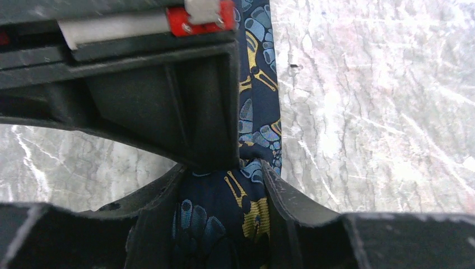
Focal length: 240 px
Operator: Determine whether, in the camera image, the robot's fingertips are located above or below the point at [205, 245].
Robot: Above.
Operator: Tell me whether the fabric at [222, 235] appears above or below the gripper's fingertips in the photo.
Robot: Below.
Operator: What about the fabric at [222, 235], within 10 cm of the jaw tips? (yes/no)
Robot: Yes.
